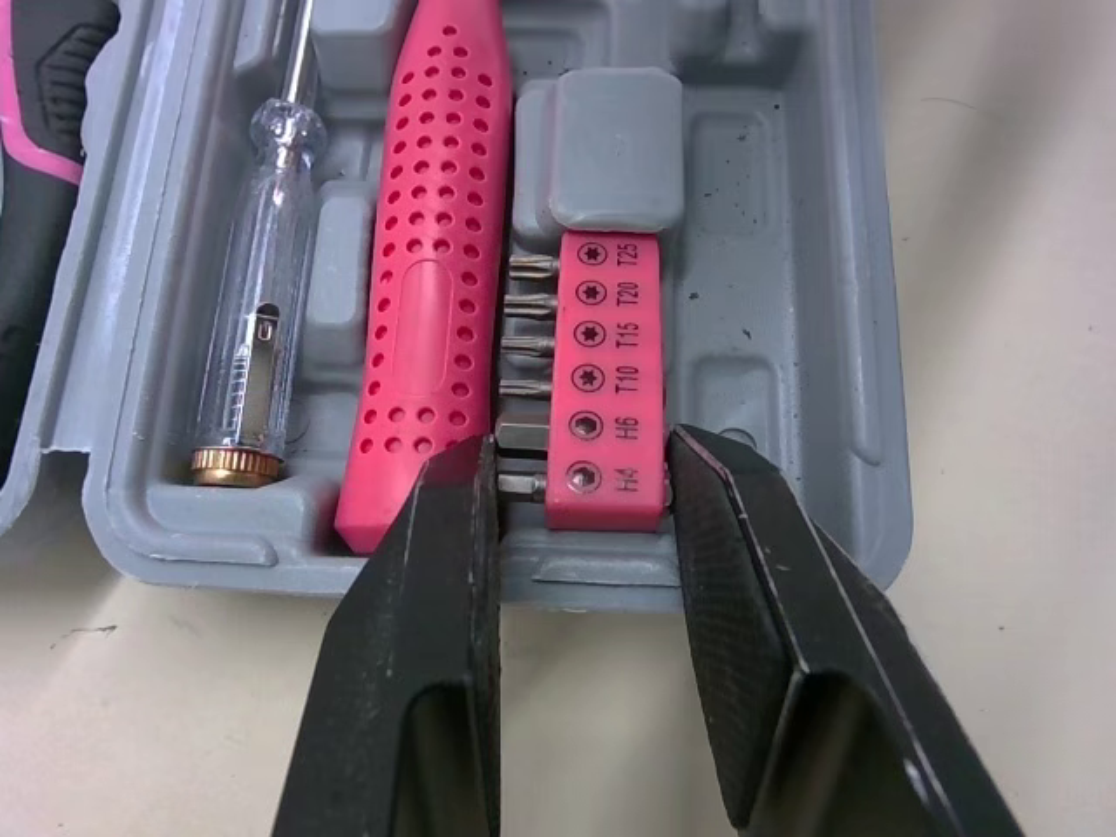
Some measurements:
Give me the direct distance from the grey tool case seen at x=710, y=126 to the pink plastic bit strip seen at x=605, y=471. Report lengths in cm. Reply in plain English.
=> The grey tool case seen at x=710, y=126 and the pink plastic bit strip seen at x=605, y=471 sit about 7.0 cm from each other.
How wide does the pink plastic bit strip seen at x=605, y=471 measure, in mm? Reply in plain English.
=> The width across the pink plastic bit strip seen at x=605, y=471 works out to 16 mm.
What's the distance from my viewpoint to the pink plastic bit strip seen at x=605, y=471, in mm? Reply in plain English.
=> The estimated depth of the pink plastic bit strip seen at x=605, y=471 from the camera is 94 mm.
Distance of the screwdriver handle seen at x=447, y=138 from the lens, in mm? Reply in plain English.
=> Relative to the camera, the screwdriver handle seen at x=447, y=138 sits at a depth of 110 mm.
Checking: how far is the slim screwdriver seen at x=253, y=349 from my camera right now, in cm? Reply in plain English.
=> The distance between the lens and the slim screwdriver seen at x=253, y=349 is 10.8 cm.
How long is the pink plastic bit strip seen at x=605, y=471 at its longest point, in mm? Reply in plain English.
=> The object referred to as the pink plastic bit strip seen at x=605, y=471 is roughly 46 mm long.
